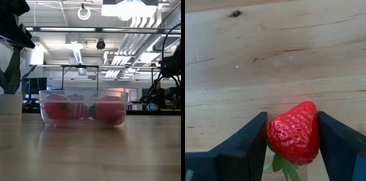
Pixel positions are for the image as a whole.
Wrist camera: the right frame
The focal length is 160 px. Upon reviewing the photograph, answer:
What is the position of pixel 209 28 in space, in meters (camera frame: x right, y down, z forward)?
(-0.035, -0.032, 0.085)

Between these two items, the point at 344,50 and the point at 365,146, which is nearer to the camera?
the point at 365,146

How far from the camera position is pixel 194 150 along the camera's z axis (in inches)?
4.56

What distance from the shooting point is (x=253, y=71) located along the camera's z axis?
0.094m

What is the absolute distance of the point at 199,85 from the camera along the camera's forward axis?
97 mm

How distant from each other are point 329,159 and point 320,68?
4.9 cm

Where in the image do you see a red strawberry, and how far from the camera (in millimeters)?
(293, 132), 87 millimeters

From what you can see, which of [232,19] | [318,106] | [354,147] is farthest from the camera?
[318,106]

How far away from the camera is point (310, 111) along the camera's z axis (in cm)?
9.6

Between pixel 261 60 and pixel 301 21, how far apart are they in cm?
3.0

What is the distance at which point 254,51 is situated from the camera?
0.296ft

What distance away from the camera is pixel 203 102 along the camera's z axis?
0.102 metres

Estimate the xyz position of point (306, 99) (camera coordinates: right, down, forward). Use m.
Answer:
(0.020, 0.005, 0.102)

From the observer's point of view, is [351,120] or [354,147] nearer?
[354,147]

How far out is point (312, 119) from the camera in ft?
0.308

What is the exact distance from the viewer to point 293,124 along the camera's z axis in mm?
89

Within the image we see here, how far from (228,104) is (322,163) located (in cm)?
8.3

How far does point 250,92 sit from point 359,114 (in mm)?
72
